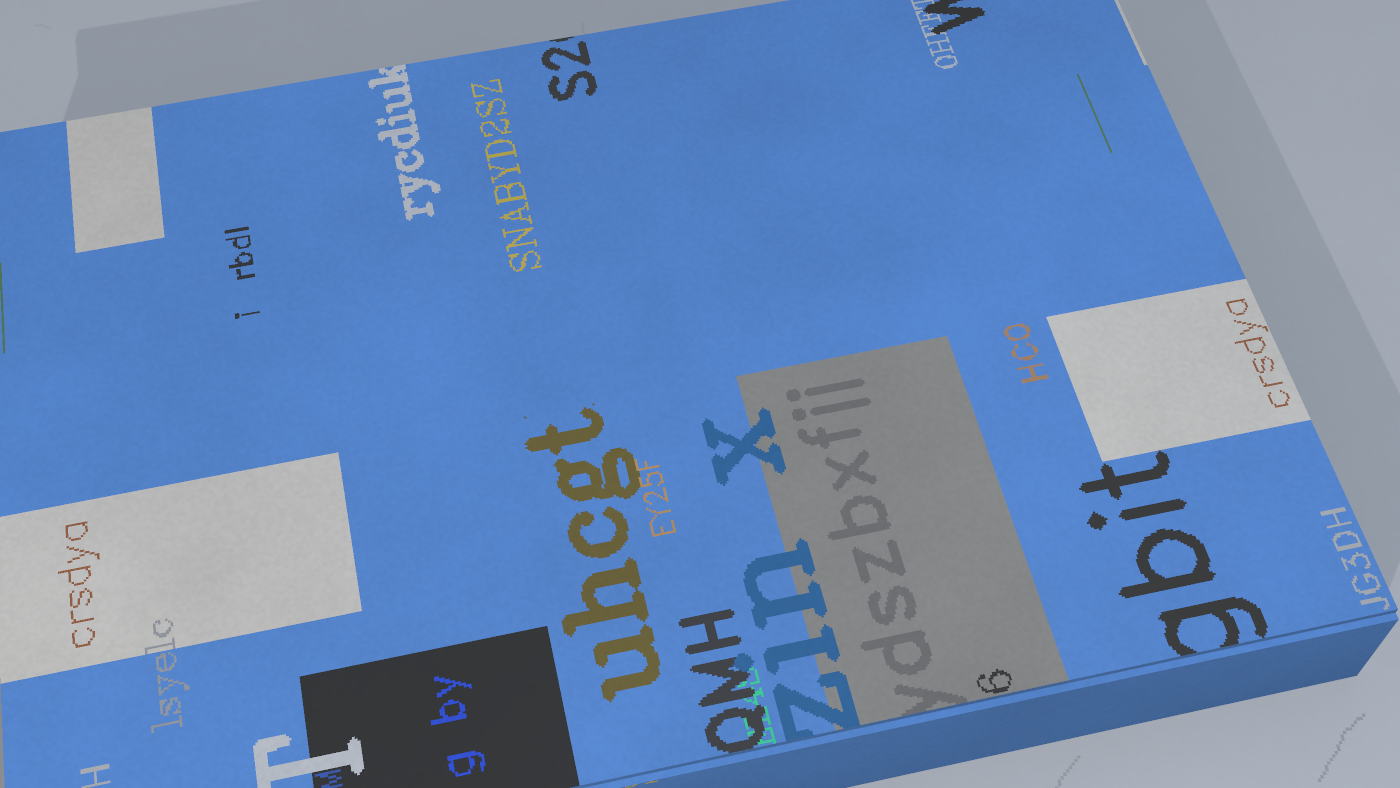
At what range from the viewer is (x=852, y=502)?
0.259 m

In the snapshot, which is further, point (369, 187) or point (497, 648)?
point (369, 187)

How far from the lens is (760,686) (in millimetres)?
245

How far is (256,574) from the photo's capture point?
0.253 meters

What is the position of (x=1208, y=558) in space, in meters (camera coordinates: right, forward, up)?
(0.068, 0.255, -0.022)

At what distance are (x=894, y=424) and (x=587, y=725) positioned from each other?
0.060 meters

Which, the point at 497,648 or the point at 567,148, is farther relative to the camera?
the point at 567,148

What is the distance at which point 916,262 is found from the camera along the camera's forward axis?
0.917ft

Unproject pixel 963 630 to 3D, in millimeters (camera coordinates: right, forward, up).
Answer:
(34, 249, -31)

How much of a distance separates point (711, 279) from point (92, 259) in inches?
3.55

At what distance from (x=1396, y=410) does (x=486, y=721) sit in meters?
0.146

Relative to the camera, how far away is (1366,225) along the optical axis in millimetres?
308

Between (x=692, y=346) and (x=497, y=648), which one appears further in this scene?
(x=692, y=346)

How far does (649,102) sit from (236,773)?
0.391 ft

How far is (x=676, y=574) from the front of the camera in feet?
0.830

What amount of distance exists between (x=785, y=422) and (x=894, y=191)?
0.144 ft

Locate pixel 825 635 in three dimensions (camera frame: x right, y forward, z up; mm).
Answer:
(16, 248, -31)

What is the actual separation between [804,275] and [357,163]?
7.0 centimetres

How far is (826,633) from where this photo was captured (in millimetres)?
249

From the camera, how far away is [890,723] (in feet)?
0.798

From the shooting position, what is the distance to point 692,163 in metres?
0.289
